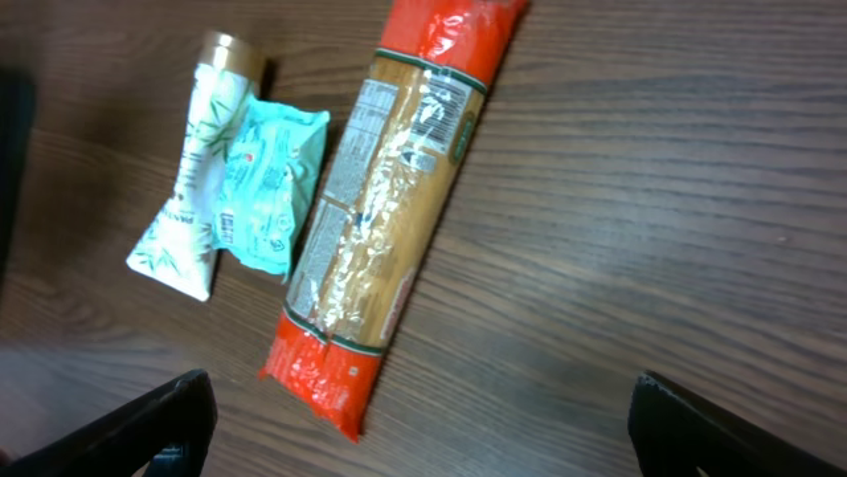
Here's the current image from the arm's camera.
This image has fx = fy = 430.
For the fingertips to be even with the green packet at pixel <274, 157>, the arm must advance twenty-four centimetres.
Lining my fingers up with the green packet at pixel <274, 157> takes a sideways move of eleven centimetres left.
